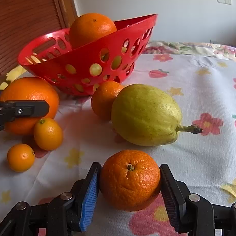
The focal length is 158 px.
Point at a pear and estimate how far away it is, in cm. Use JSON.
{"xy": [146, 115], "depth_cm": 12.6}
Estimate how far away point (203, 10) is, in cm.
132.5
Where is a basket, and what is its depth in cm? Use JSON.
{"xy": [106, 46], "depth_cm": 15.1}
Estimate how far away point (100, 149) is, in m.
0.164
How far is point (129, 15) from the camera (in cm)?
166.7
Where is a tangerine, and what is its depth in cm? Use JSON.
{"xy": [130, 180], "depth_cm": 9.1}
